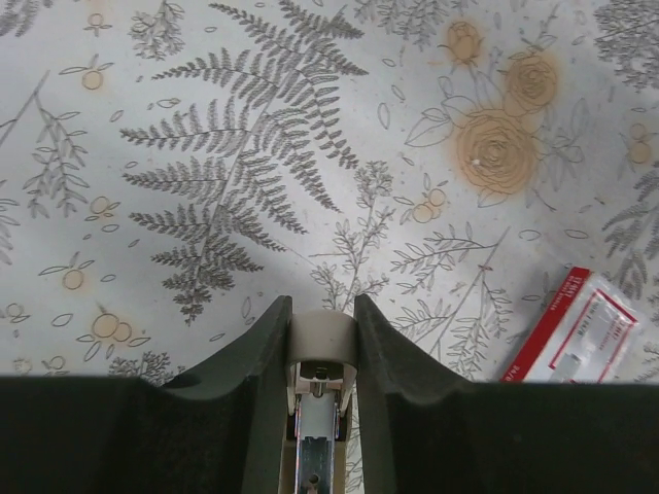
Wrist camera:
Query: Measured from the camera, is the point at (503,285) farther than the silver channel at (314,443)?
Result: Yes.
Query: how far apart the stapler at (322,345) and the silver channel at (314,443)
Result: Roughly 1.6in.
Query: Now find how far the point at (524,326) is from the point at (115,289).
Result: Roughly 7.4in.
